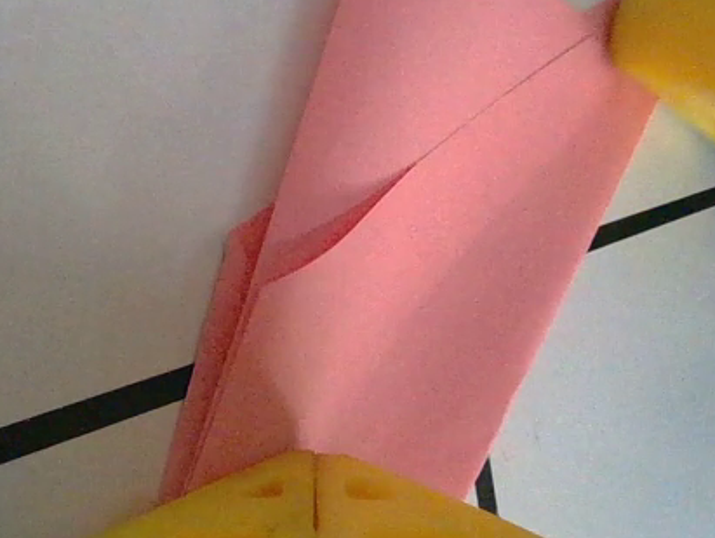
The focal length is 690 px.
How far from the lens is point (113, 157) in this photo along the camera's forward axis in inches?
3.11

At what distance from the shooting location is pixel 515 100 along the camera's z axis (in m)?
0.116

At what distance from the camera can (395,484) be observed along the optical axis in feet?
0.272

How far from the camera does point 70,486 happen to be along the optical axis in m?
0.078

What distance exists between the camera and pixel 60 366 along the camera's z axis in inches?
3.02

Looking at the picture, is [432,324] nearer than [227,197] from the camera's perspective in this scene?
No

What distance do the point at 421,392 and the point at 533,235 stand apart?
0.111 feet

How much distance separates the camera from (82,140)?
0.077m

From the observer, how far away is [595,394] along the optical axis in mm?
133

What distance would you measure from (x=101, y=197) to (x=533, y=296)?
0.243 ft

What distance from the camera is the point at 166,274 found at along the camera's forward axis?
8.3cm

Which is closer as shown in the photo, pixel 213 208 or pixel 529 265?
pixel 213 208

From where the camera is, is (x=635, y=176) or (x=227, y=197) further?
(x=635, y=176)

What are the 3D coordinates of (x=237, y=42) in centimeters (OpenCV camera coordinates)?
(-1.6, -2.9, 8.7)

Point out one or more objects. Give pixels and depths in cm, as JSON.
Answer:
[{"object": "pink-red folded paper plane", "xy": [439, 253], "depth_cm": 10.8}, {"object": "white tiled table", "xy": [4, 166], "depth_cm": 7.2}]

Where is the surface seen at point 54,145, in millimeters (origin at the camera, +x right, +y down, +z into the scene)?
(-34, -14, 75)

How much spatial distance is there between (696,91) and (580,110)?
1.9 cm

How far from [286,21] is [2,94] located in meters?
0.038
